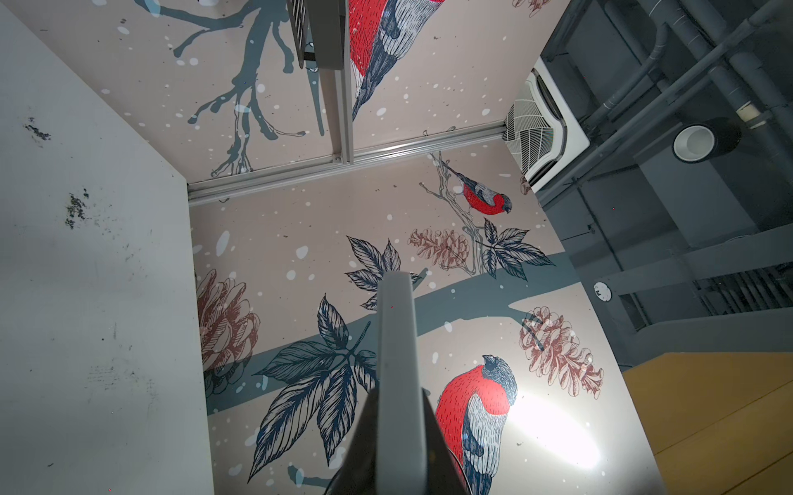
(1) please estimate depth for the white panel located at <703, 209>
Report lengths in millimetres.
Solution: 1545 mm.
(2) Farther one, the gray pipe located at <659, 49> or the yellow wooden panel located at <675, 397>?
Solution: The gray pipe.
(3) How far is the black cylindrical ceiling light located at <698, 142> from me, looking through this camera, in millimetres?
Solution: 1275 mm.
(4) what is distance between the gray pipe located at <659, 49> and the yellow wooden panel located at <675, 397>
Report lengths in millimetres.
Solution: 1622 mm.
